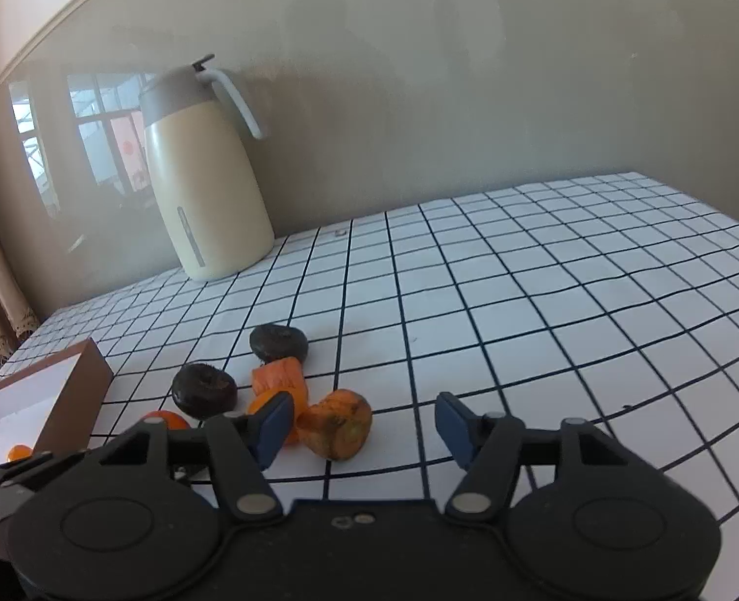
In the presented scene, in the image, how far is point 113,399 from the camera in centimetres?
25.9

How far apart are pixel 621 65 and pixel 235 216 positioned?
2.025 feet

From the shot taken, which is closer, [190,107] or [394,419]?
[394,419]

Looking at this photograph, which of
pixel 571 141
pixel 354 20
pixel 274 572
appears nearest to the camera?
pixel 274 572

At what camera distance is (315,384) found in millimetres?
226

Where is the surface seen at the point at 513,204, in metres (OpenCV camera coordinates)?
(0.178, -0.119, 0.419)

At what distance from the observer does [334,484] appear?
0.158 meters

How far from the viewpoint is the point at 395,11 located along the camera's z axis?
375mm

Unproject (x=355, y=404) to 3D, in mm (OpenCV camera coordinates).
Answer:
(-7, 48, 165)

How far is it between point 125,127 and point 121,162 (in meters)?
0.057

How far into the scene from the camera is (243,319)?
32.6 centimetres

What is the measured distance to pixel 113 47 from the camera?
14.35 inches

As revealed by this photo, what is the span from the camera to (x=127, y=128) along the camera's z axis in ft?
1.426

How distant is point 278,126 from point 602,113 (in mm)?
484

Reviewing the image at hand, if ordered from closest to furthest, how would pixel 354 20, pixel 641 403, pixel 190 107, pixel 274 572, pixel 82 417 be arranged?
pixel 274 572 → pixel 641 403 → pixel 82 417 → pixel 190 107 → pixel 354 20

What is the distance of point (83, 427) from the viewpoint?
0.213 meters

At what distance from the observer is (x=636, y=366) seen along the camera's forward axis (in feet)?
0.545

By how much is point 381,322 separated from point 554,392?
0.445ft

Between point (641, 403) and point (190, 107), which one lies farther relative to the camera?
point (190, 107)

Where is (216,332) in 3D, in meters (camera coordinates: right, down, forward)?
(-0.141, 0.029, 0.316)

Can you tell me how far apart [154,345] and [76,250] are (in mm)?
416

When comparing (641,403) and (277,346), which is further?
(277,346)

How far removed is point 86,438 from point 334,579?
289 mm
